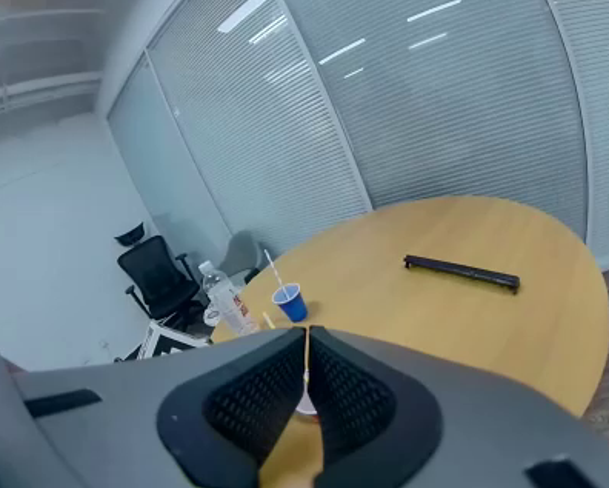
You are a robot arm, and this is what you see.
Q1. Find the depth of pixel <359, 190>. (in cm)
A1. 115.6 cm

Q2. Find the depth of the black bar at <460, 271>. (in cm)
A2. 42.3 cm

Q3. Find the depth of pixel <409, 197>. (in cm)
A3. 105.9 cm

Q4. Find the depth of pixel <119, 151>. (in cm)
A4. 208.5 cm

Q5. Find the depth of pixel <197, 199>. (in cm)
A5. 177.8 cm

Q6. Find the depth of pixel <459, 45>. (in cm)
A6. 61.4 cm

